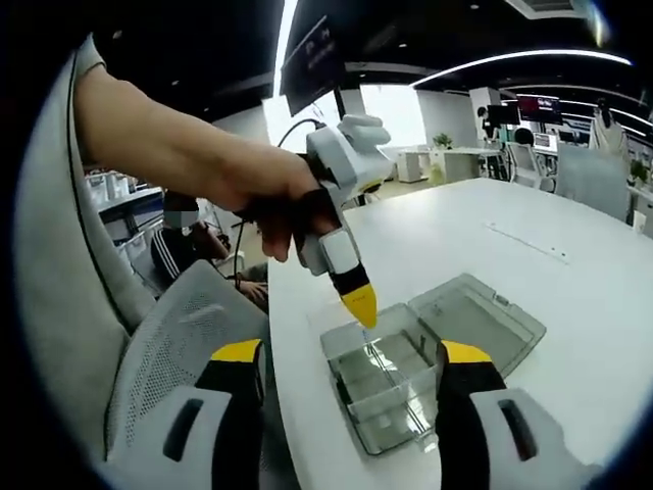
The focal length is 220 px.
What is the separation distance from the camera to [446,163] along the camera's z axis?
11.187 feet

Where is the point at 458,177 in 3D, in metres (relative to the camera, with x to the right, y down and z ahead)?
(2.187, -1.360, 3.532)

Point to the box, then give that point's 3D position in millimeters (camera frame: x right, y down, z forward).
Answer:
[394, 393], at (47, 135, 163)

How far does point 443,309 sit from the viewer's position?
0.261 meters

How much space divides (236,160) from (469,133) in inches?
250.96

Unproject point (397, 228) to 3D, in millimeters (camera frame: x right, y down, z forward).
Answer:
(155, -59, 609)

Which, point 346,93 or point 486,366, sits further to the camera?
point 346,93

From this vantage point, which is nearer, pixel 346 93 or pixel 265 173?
pixel 265 173

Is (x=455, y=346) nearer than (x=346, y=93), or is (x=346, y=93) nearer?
(x=455, y=346)

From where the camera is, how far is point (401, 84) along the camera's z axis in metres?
3.868

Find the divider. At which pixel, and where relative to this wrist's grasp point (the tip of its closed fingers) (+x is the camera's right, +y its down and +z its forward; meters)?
(373, 342), offset (0.030, 0.073, 0.145)

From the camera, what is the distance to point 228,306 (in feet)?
1.001

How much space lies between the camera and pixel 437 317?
0.822ft

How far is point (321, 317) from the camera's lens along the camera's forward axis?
34.3 centimetres

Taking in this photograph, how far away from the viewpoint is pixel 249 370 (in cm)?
7.5

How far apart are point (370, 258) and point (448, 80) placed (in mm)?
5698

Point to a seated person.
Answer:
(194, 244)

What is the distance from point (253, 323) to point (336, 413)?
0.216 metres

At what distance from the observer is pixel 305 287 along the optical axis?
0.434 m

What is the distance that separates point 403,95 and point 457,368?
18.118 feet

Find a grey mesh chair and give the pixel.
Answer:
[168, 357]
